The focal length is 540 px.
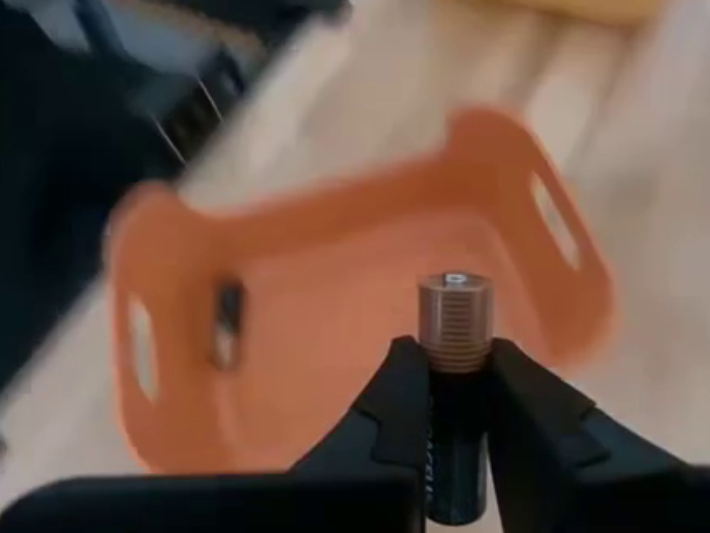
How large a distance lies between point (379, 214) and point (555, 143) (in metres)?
0.127

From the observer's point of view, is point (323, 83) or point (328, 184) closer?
point (328, 184)

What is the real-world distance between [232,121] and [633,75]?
0.904 feet

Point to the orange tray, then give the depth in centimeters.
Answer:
[368, 285], 30.4 centimeters

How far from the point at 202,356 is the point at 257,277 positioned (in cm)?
5.5

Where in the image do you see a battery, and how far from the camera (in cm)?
(454,321), 9.5 cm

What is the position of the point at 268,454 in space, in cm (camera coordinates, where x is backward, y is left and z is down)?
(-26.6, 4.1, 9.2)

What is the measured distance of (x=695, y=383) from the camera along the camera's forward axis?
0.839 feet

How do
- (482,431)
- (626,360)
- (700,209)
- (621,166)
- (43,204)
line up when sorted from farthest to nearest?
(43,204) → (621,166) → (700,209) → (626,360) → (482,431)

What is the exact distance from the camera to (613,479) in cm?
5.5

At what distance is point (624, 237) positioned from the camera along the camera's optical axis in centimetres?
29.8

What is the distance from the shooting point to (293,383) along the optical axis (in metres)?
0.283

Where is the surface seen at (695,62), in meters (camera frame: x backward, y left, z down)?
(-0.349, -0.235, -0.141)

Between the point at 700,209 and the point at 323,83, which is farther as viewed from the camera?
the point at 323,83

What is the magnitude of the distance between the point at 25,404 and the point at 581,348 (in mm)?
286

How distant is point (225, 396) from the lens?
0.925ft

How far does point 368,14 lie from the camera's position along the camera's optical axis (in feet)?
1.348

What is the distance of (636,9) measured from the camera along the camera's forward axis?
0.359 metres

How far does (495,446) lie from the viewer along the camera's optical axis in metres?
0.089
